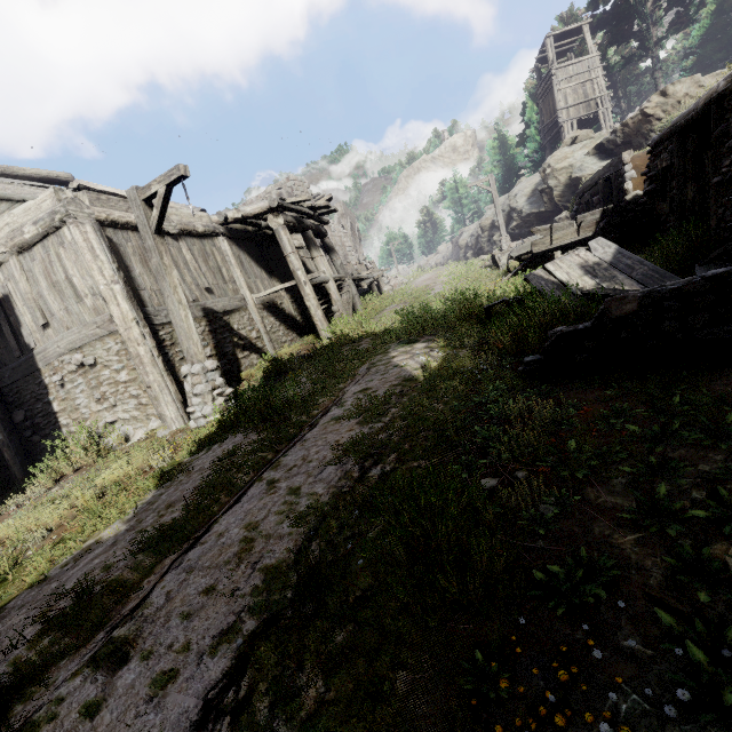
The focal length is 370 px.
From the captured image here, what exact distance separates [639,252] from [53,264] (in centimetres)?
1426

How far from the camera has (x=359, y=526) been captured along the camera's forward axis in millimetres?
2795

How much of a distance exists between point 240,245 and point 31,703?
13.2m

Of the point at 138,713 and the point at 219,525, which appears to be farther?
the point at 219,525

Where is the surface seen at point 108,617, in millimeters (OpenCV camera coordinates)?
(-1979, 1927, 2809)

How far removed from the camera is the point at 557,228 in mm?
11125

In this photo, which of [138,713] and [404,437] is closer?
[138,713]

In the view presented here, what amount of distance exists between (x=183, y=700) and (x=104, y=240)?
8860 millimetres

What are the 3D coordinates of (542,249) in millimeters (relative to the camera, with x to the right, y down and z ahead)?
(5424, -3563, 11234)

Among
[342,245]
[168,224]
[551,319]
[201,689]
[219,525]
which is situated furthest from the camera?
[342,245]

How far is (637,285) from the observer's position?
18.3 ft

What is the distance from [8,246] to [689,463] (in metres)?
12.1

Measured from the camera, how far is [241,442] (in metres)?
5.29

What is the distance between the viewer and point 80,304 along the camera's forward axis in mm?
8109

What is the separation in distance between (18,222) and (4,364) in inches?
140

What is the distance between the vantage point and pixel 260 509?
3531 millimetres

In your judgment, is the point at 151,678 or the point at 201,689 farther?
the point at 151,678

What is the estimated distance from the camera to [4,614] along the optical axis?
317 centimetres

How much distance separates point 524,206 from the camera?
25016mm

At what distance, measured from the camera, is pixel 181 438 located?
6.87 metres

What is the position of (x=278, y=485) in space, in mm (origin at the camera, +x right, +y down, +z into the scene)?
(-925, 1264, 3871)

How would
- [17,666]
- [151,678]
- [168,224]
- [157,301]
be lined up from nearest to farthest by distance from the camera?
[151,678], [17,666], [157,301], [168,224]

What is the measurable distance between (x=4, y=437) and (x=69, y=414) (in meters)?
1.97
